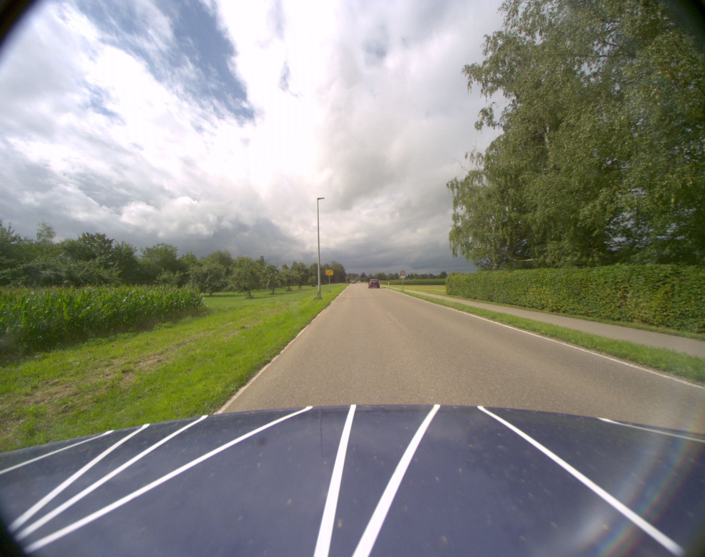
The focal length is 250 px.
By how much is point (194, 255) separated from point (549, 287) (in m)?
71.0

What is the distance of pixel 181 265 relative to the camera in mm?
55607

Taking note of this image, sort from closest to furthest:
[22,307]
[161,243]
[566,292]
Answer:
[22,307], [566,292], [161,243]

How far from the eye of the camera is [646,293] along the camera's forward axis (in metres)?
8.86

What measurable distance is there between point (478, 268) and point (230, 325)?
2363cm

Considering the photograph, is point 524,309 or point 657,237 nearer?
point 657,237

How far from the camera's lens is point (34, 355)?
7111 millimetres

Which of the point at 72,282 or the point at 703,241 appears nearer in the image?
the point at 703,241

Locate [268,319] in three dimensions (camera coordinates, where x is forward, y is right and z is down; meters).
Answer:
(11.71, -4.04, 1.81)

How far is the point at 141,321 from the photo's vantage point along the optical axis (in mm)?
10701

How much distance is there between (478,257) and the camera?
81.0 feet

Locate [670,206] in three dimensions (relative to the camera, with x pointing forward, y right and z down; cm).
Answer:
(882, 1127, -267)

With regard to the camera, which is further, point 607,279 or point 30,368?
point 607,279

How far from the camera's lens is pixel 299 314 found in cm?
1230

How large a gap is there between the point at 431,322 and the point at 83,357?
33.1ft

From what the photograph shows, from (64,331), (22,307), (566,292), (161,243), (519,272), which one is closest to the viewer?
(22,307)

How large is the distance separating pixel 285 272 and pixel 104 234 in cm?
3300

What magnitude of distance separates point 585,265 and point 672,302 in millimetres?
6489

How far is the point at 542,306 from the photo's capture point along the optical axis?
1364 centimetres

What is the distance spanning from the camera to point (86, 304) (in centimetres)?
844

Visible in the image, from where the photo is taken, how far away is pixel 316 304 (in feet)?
55.1

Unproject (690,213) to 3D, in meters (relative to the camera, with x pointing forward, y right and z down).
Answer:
(8.65, 11.77, -2.38)

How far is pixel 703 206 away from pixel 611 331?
456 cm
